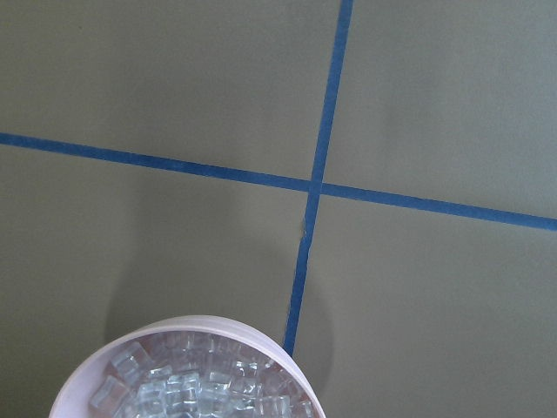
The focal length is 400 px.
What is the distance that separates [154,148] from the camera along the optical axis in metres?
0.349

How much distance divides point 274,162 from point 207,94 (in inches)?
3.19

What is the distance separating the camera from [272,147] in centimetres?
34.5

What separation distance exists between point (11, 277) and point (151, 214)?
14.4 cm

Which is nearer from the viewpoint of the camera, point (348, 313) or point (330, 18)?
point (330, 18)

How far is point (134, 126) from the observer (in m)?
0.348

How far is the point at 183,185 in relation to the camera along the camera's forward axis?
1.154ft

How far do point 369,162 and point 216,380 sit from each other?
21.4 centimetres

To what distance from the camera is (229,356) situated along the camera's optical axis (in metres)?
0.311

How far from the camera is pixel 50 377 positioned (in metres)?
0.374

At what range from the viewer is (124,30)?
340 millimetres

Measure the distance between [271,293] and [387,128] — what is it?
175mm

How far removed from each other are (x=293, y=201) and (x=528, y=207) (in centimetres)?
20.1

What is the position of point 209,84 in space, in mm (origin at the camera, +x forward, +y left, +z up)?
(342, 60, 105)

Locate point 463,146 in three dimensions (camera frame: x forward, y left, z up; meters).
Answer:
(0.340, -0.155, 0.052)

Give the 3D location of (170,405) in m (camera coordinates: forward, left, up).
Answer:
(0.306, 0.083, -0.150)

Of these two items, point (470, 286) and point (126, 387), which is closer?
point (126, 387)

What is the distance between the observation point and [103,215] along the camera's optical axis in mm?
357

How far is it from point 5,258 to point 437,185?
1.277ft

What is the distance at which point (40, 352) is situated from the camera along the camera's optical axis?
37.2cm
